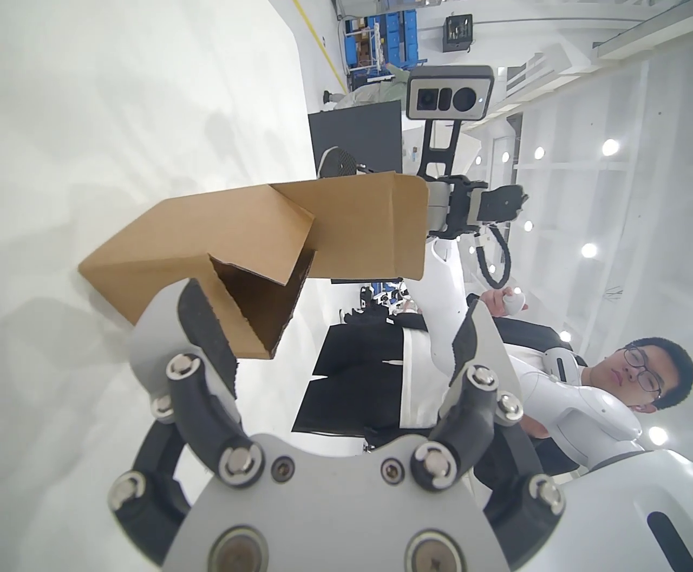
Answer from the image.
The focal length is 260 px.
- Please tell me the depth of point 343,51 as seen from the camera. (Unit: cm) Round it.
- 486 centimeters
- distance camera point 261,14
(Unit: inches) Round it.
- 13 inches
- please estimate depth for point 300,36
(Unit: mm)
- 2527 millimeters
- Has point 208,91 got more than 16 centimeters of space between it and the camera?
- yes
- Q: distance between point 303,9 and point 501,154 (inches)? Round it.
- 222 inches
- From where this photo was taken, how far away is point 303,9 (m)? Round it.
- 2.64 meters
